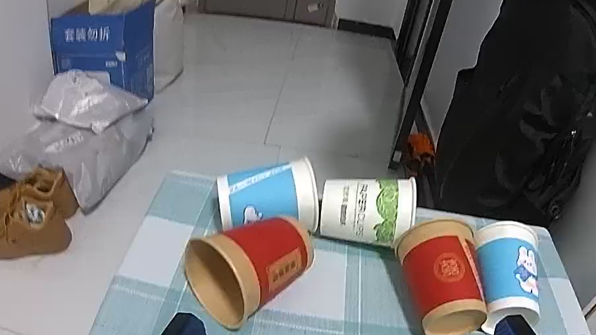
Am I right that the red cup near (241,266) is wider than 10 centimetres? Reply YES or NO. NO
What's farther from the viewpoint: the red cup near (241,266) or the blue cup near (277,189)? the blue cup
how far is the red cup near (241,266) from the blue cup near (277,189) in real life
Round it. 9 centimetres
